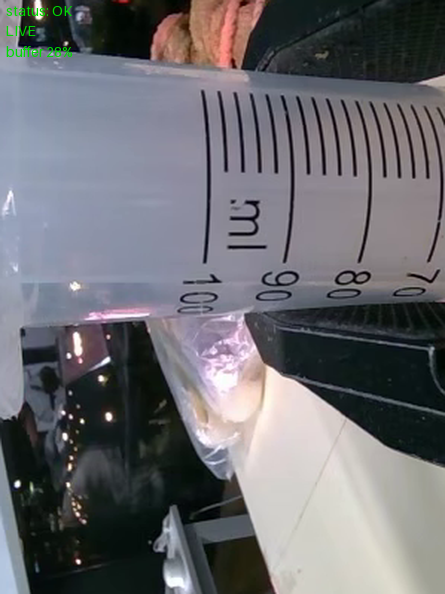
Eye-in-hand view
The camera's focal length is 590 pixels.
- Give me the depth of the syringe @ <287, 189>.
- 0.069 meters
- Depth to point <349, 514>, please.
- 0.457 meters
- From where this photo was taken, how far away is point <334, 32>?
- 0.068 meters
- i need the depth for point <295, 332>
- 0.076 meters
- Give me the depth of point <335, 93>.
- 0.074 meters
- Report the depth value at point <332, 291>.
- 0.077 meters
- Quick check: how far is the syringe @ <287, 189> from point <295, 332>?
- 0.019 meters
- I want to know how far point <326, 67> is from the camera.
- 0.077 meters
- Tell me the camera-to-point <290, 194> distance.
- 0.069 meters
